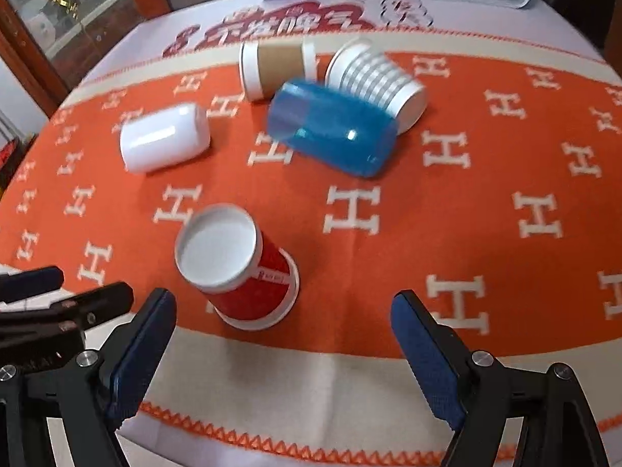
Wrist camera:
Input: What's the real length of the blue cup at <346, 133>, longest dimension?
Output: It's about 11 centimetres long.
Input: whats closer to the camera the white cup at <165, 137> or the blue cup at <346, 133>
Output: Should be the blue cup.
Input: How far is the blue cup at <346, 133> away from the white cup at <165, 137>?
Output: Around 19 centimetres.
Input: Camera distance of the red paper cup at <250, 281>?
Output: The depth is 18 centimetres.
